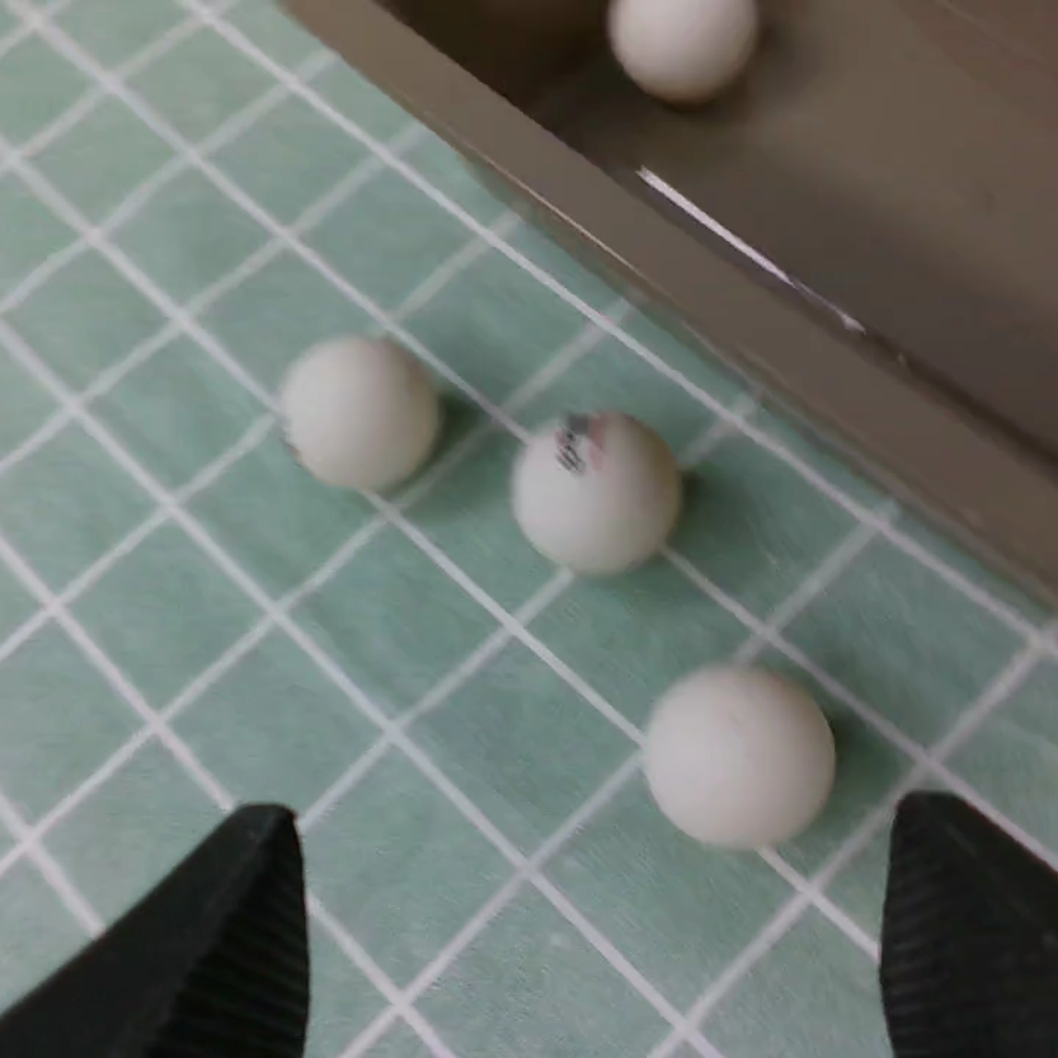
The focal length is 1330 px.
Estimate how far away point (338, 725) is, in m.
0.33
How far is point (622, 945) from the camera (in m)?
0.30
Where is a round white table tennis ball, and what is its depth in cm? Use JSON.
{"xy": [742, 747], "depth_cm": 28.2}
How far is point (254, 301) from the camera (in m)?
0.40
